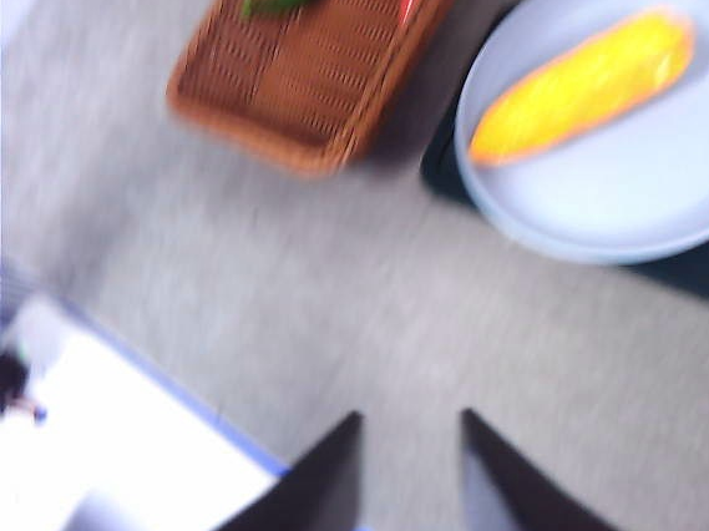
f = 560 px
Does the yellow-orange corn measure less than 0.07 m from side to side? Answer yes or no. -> Yes
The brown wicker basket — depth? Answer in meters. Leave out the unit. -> 0.463
